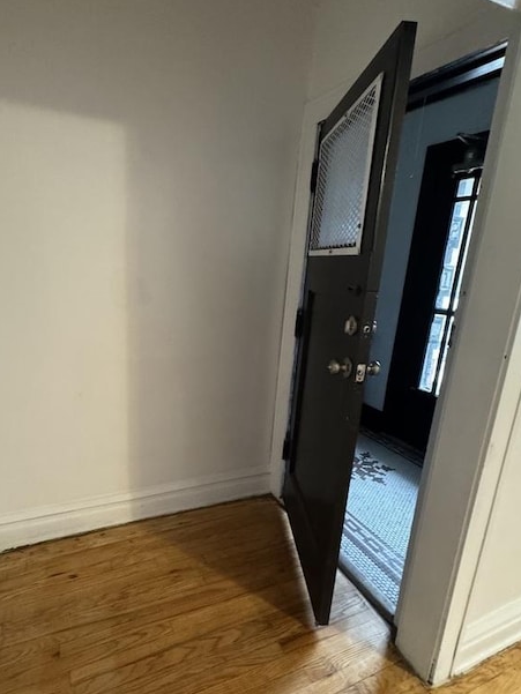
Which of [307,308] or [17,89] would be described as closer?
[17,89]

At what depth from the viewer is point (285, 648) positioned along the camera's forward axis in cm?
144

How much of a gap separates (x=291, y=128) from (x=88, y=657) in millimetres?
2234

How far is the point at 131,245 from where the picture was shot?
1.73 metres

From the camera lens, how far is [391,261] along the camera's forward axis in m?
3.18

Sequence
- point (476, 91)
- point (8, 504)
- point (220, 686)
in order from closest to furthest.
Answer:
point (220, 686) → point (8, 504) → point (476, 91)

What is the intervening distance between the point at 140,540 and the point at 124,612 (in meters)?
0.40

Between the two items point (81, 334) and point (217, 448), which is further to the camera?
point (217, 448)

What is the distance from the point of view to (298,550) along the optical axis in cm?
180

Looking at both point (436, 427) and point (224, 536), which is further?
point (224, 536)

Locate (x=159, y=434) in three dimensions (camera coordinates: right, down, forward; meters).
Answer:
(-0.49, 0.43, 1.99)

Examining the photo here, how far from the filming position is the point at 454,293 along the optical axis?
9.51ft

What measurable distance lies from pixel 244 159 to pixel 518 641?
84.8 inches

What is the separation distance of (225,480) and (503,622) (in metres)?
1.25

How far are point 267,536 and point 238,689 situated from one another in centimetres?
75

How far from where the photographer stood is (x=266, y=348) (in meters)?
2.17

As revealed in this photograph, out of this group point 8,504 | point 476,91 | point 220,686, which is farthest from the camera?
point 476,91

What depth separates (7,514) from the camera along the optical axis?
5.58 ft

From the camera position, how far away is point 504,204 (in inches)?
45.7

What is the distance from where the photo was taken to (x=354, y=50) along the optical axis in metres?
1.74

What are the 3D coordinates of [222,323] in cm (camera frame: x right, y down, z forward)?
(-19, -11, 202)

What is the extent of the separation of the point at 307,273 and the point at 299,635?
1447 millimetres

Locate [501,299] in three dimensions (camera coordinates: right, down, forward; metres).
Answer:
(0.61, -0.12, 1.17)
